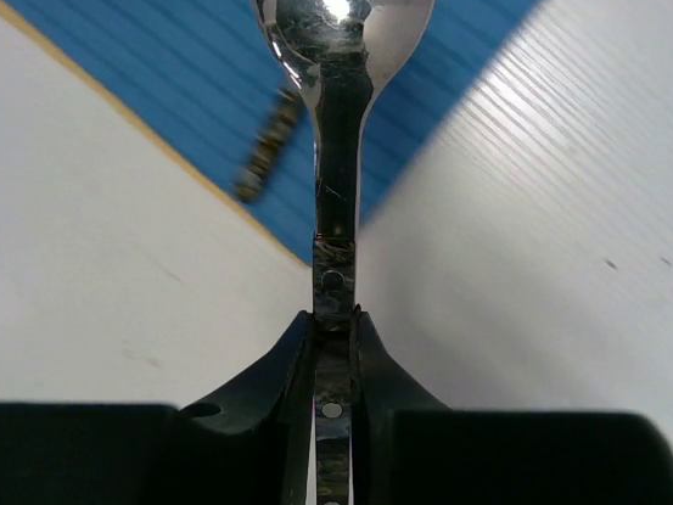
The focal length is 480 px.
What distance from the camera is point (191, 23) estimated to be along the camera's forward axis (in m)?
0.22

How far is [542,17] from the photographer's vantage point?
18.8cm

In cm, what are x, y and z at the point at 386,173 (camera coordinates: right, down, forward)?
(2.2, -3.4, 20.9)

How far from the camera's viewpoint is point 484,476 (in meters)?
0.03

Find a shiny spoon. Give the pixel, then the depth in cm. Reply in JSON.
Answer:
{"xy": [331, 7], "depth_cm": 11.0}

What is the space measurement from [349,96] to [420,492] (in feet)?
0.33

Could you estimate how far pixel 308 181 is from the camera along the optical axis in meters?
0.22

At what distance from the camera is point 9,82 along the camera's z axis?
253 mm

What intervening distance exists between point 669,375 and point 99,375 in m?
0.29

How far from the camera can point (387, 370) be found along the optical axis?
3.74 inches

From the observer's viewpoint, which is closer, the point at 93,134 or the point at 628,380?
the point at 628,380

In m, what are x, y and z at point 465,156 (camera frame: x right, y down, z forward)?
(0.056, -0.042, 0.206)

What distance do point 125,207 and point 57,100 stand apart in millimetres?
63

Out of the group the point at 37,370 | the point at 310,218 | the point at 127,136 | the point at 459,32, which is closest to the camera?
the point at 459,32

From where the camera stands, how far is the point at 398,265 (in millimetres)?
222

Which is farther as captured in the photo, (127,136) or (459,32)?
(127,136)

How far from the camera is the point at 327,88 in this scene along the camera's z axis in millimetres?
115

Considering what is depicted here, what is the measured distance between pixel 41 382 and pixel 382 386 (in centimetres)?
27.9
